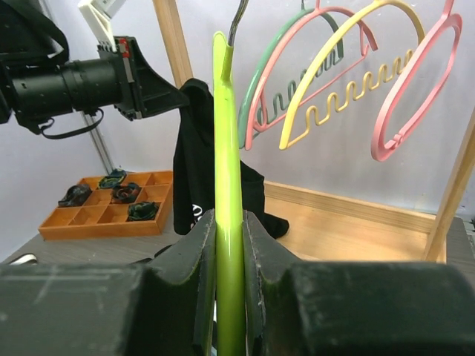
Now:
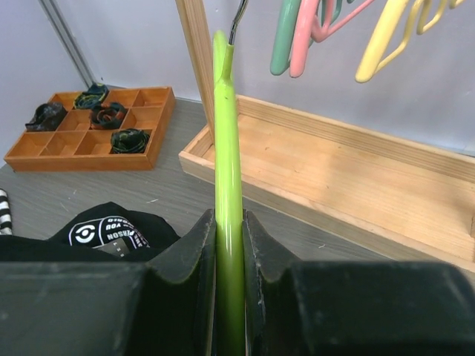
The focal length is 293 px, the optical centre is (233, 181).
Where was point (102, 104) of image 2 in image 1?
[121, 184]
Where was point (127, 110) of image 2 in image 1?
[141, 188]
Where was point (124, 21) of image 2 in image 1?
[142, 123]
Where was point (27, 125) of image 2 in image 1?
[59, 202]
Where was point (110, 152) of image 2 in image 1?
[127, 220]
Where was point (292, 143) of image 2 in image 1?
[274, 209]
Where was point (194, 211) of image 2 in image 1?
hidden
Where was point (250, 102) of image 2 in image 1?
hidden
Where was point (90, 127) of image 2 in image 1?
[111, 202]
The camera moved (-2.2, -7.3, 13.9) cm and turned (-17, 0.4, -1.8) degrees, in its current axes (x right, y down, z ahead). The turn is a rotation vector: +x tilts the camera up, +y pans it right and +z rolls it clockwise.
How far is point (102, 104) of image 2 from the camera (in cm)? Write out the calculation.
Same point in image 1: (121, 184)
Lens distortion: small
With the camera's turn undone = (121, 184) rotated by (17, -0.4, 1.8) degrees = (115, 91)
Disparity in x = 115 - 102 = 13 px
Pixels from centre = 115 - 233 = -118 px
Depth = (focal length * move right - pixels from centre * move ahead) / disparity = (293 * (-2.2) - (-118) * 13.9) / 13 = (-644.6 - (-1640.2)) / 13 = 995.6 / 13 = 76.6 cm
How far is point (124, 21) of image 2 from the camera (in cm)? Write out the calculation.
Same point in image 1: (142, 123)
Lens distortion: small
With the camera's turn undone = (142, 123) rotated by (17, -0.4, 1.8) degrees = (133, 20)
Disparity in x = 133 - 124 = 9 px, too small to triangulate
Estimated depth ~ 72.8 cm
